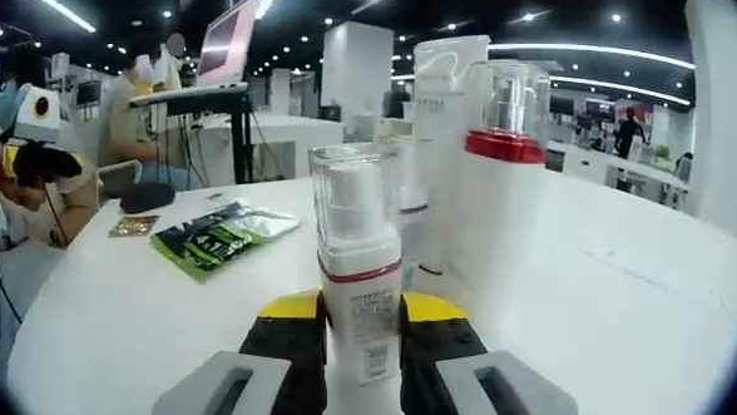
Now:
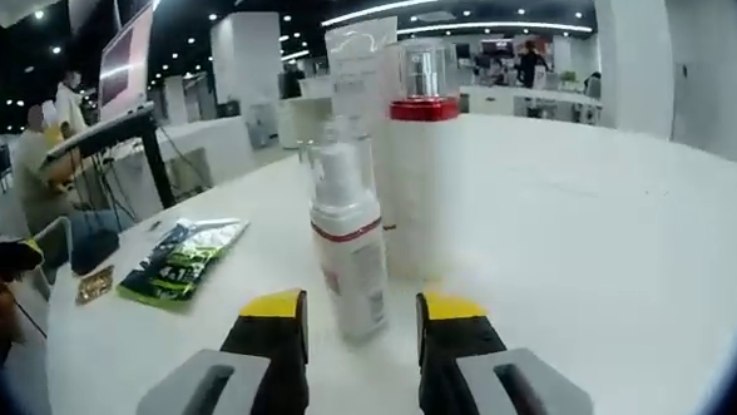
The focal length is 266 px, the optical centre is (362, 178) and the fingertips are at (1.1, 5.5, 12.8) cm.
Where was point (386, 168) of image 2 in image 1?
[448, 205]
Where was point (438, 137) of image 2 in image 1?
[510, 181]
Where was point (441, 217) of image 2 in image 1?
[490, 276]
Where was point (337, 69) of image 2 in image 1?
[421, 86]
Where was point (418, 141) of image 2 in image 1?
[487, 181]
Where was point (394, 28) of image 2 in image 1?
[484, 48]
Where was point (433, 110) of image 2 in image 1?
[512, 149]
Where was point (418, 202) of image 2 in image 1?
[469, 251]
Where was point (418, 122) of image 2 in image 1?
[493, 159]
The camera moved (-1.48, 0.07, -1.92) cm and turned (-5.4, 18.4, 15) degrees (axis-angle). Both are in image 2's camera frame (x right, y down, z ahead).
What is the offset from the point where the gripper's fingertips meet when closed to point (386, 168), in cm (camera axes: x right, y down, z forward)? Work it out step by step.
In image 1: (448, 205)
Lens distortion: too large to triangulate
Depth by eye ≈ 17.4 cm
Right of the camera = (x - centre x) · depth / focal length = (386 - 362) · 17.4 / 266 = 1.6 cm
Down from the camera = (y - centre y) · depth / focal length = (168 - 178) · 17.4 / 266 = -0.7 cm
From the fingertips = (right, down, depth) - fingertips = (1.6, -0.7, 17.4) - (1.1, 5.5, 12.8) = (0.5, -6.2, 4.6) cm
Would closing now pinch that exact spot? no
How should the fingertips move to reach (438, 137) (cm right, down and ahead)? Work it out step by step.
In image 1: (510, 181)
Lens distortion: too large to triangulate
Depth by eye ≈ 14.5 cm
Right of the camera ≈ 4.3 cm
Down from the camera ≈ -2.3 cm
From the fingertips = (right, down, depth) - fingertips = (4.3, -2.3, 14.5) - (1.1, 5.5, 12.8) = (3.2, -7.8, 1.7) cm
Would closing now pinch that exact spot? no
